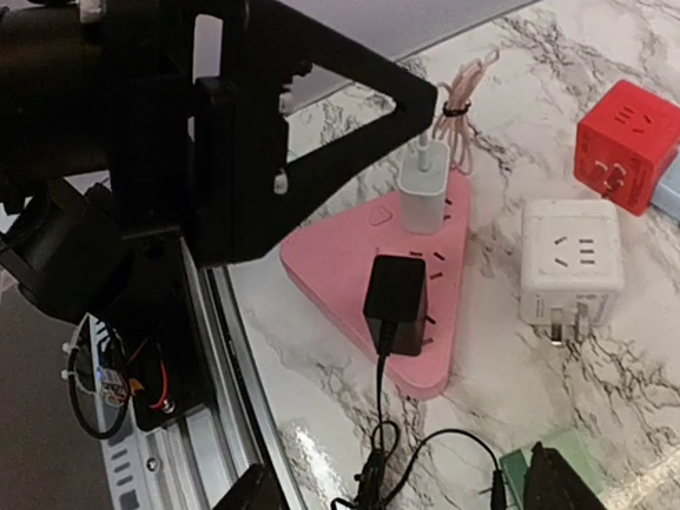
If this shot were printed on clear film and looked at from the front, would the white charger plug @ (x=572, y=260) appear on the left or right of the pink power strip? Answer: right
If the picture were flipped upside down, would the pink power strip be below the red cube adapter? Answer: no
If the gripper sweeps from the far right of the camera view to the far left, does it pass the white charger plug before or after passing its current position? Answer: before
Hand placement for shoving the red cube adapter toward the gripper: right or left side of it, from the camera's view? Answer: right
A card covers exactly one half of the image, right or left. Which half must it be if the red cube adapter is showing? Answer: left
